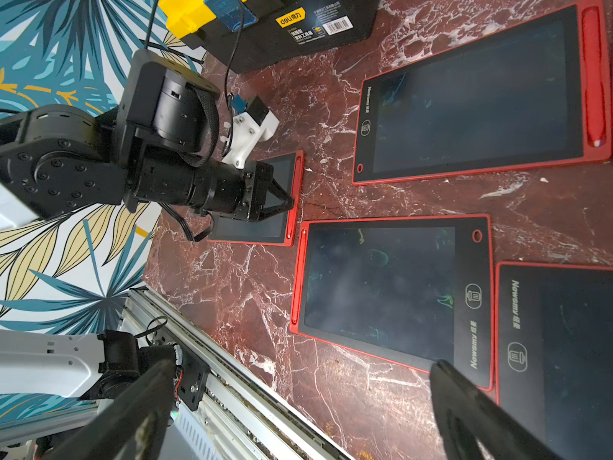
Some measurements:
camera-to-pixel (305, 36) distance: 15.5 inches
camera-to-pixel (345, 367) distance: 11.9 inches
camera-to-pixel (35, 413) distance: 23.0 inches
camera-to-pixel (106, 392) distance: 14.6 inches
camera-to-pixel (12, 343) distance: 11.6 inches
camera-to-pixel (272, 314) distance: 15.0 inches
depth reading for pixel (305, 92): 16.9 inches
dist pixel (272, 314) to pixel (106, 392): 10.4 inches
